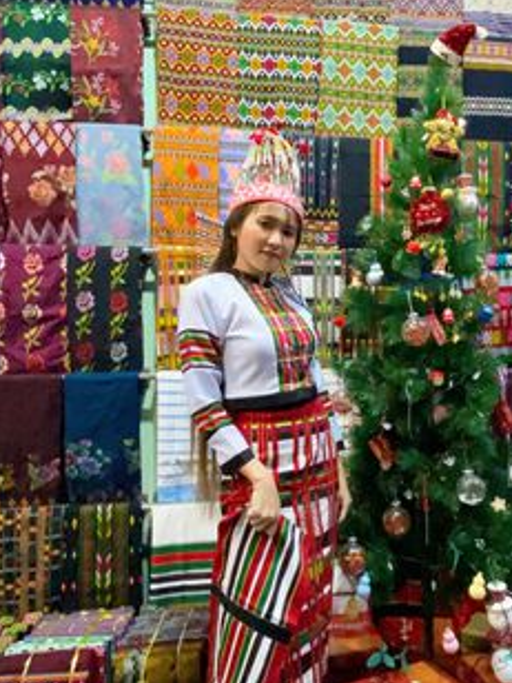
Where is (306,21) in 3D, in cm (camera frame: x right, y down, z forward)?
(21, -129, 273)

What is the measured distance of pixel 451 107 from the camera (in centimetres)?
210

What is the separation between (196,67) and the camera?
274 cm

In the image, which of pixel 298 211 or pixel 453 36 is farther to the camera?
pixel 453 36

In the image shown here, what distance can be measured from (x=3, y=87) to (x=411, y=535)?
7.30 ft

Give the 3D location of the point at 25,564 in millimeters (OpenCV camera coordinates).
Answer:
(-806, 793, 2586)

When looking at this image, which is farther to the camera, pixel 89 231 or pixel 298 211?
pixel 89 231

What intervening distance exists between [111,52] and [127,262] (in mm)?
814

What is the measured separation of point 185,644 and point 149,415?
0.93m

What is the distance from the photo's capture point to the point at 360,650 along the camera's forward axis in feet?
6.85

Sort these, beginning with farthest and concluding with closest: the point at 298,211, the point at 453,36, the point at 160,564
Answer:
1. the point at 160,564
2. the point at 453,36
3. the point at 298,211

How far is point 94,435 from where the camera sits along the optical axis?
265 centimetres

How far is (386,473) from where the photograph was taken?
2174mm

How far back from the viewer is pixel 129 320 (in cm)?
269

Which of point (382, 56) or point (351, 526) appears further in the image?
point (382, 56)

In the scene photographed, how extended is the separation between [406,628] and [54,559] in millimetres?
1277

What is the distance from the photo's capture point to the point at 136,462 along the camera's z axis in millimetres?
2678

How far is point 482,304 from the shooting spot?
2.09 metres

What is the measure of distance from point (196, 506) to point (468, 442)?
1086 mm

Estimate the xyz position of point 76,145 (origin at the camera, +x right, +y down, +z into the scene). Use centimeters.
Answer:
(-67, -74, 269)

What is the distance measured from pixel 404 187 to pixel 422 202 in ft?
0.36

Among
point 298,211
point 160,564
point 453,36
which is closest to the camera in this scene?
point 298,211

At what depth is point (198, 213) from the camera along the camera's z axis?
270 centimetres
